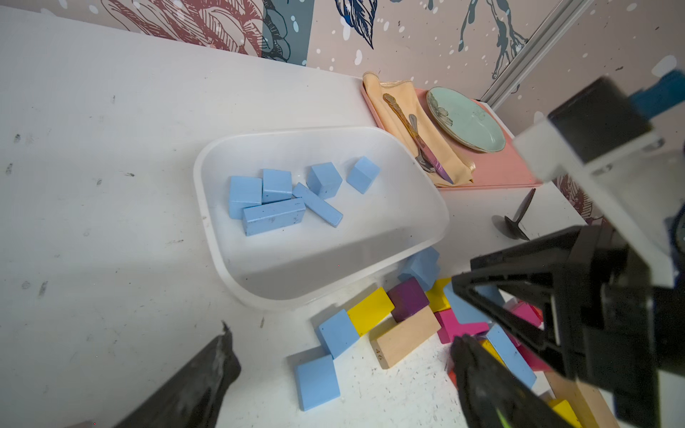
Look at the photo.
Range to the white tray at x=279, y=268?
24.0 centimetres
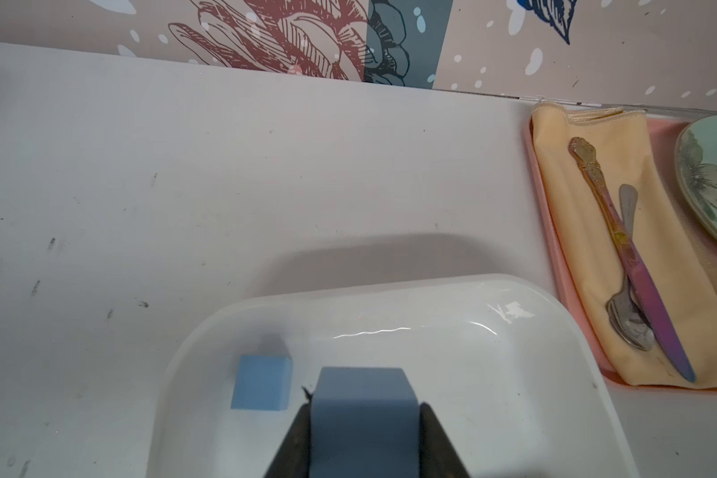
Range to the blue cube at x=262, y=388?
19.0 centimetres
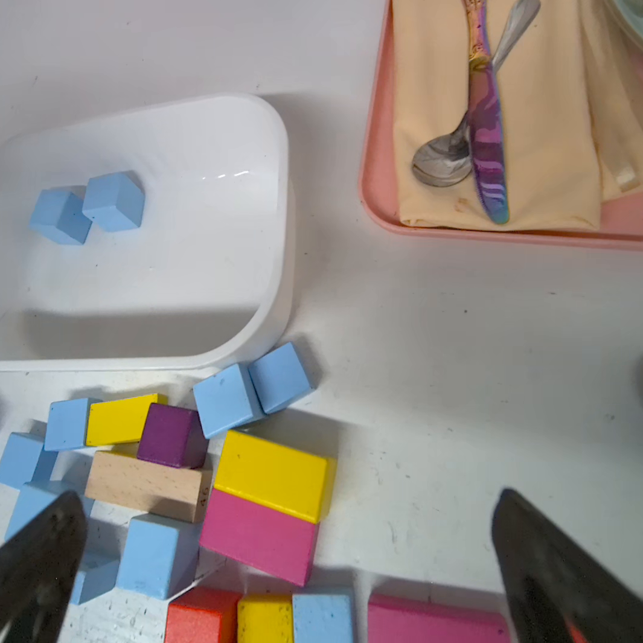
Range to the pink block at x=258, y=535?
21.1 centimetres
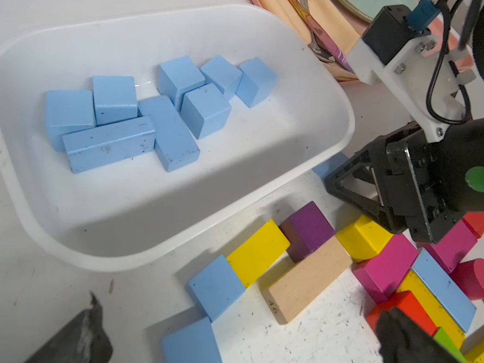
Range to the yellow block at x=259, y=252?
21.9 centimetres
